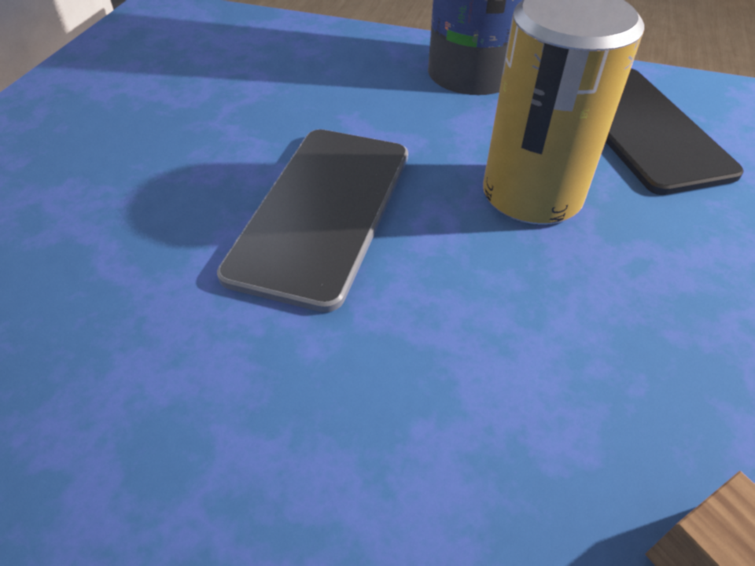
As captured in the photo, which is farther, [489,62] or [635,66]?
[635,66]

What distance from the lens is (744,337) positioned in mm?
318

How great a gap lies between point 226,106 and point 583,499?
1.226 feet

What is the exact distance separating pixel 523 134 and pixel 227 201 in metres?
0.19

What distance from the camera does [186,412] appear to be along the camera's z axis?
0.29 meters

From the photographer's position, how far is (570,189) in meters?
0.35

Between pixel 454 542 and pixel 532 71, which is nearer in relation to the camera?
pixel 454 542

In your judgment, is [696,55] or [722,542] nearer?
[722,542]

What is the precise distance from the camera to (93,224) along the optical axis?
0.37 meters

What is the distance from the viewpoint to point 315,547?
0.24 m

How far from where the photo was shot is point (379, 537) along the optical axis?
0.25 metres

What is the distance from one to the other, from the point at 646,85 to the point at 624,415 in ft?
1.00

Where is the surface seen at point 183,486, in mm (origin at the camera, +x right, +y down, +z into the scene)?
(-85, 89, 262)

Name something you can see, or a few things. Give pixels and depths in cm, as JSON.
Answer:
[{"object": "phone", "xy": [665, 143], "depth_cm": 42.2}]

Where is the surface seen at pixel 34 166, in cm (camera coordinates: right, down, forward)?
(-23.8, -8.1, 41.3)

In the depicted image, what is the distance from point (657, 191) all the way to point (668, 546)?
9.58 inches

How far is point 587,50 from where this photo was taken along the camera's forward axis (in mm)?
287

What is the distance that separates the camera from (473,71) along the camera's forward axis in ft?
1.52
